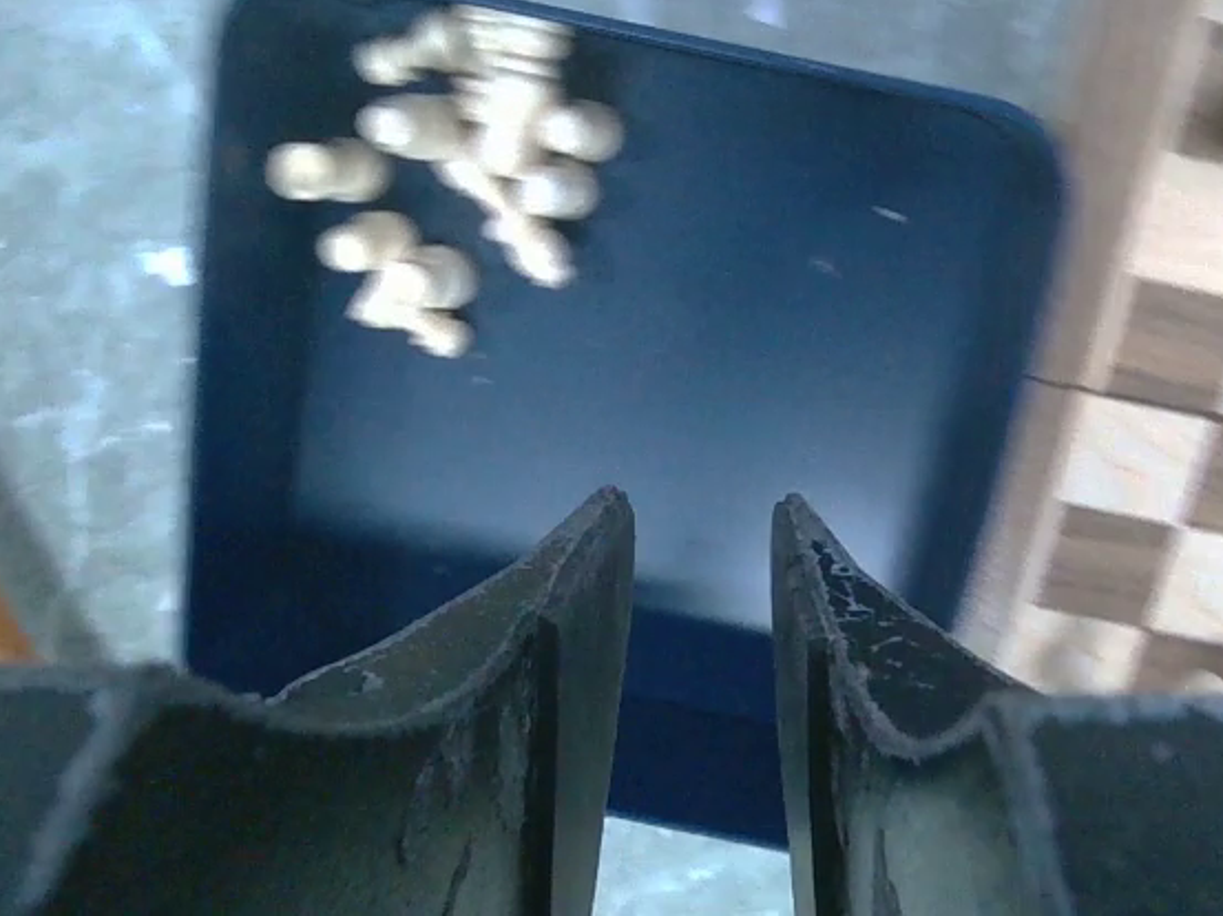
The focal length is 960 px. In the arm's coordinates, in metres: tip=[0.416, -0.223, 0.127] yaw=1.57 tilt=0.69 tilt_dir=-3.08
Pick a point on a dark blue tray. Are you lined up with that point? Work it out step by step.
Dark blue tray: at (779, 350)
Where the gripper would land, going straight down: (741, 368)
Gap right in the image ≈ 0.011 m
Gap up in the image ≈ 0.005 m
Image right, in the arm's axes = (cos(yaw), sin(yaw)) = (cos(1.57), sin(1.57)) = (0.001, 1.000)
Image up, in the arm's axes = (-sin(yaw), cos(yaw)) = (-1.000, 0.001)
Move = gap right × image right + gap up × image up = 0.011 × (0.001, 1.000) + 0.005 × (-1.000, 0.001) = (-0.005, 0.011) m
Goal = tip + move = (0.416, -0.223) + (-0.005, 0.011) = (0.411, -0.212) m
Length of the move = √((-0.005)² + 0.011²) = 0.012 m
Lined up (within 0.02 m)? 0.012 < 0.02, so yes
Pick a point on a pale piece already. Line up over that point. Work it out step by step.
Pale piece already: at (317, 173)
Where the gripper would land, going straight down: (741, 368)
Gap right in the image ≈ -0.100 m
Gap up in the image ≈ 0.051 m
Image right, in the arm's axes = (cos(yaw), sin(yaw)) = (cos(1.57), sin(1.57)) = (0.001, 1.000)
Image up, in the arm's axes = (-sin(yaw), cos(yaw)) = (-1.000, 0.001)
Move = gap right × image right + gap up × image up = -0.100 × (0.001, 1.000) + 0.051 × (-1.000, 0.001) = (-0.051, -0.100) m
Goal = tip + move = (0.416, -0.223) + (-0.051, -0.100) = (0.365, -0.323) m
Length of the move = √((-0.051)² + (-0.100)²) = 0.112 m
Already lined up (within 0.02 m)? 0.112 ≥ 0.02, so no
